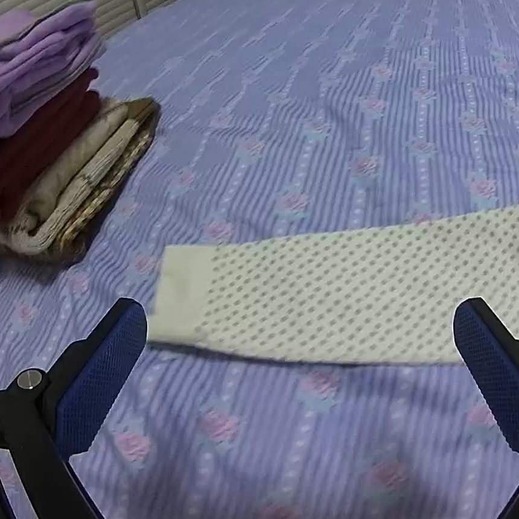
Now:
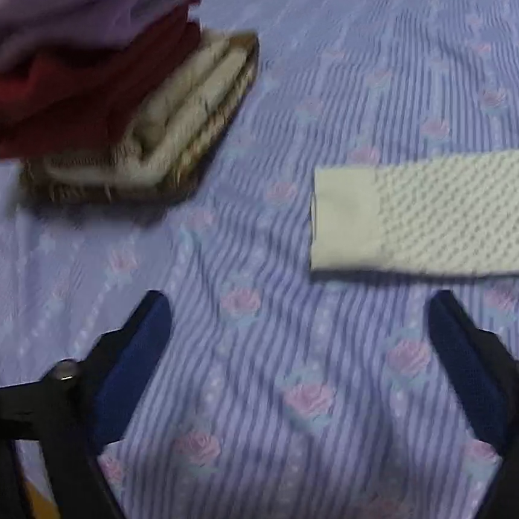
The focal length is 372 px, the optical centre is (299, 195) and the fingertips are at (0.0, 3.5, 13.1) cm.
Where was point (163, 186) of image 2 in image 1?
[51, 253]
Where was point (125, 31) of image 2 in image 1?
[5, 129]
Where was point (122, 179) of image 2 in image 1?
[15, 247]
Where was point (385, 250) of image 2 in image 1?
[202, 329]
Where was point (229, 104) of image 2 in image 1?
[115, 175]
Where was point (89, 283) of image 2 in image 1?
[0, 327]
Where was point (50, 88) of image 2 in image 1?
out of view
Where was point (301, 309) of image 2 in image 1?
[135, 371]
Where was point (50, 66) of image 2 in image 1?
out of view
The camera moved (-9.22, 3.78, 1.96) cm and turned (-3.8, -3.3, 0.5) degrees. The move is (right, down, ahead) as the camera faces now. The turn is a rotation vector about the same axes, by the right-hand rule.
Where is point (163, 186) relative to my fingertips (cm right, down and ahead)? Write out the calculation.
Match in image 1: (51, 253)
Lens distortion: too large to triangulate
Depth ~ 24.3 cm
Right of the camera ~ -9.3 cm
Down from the camera ~ -0.6 cm
From the fingertips = (right, down, depth) - fingertips = (-9.3, -0.6, 24.3) - (0.0, 3.5, 13.1) = (-9.3, -4.1, 11.2) cm
Between the fingers? no
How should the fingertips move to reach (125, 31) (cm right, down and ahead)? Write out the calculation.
Match in image 1: (5, 129)
Lens distortion: too large to triangulate
Depth ~ 18.3 cm
Right of the camera ~ -10.1 cm
Down from the camera ~ -9.5 cm
From the fingertips = (right, down, depth) - fingertips = (-10.1, -9.5, 18.3) - (0.0, 3.5, 13.1) = (-10.1, -13.0, 5.2) cm
Between the fingers? no
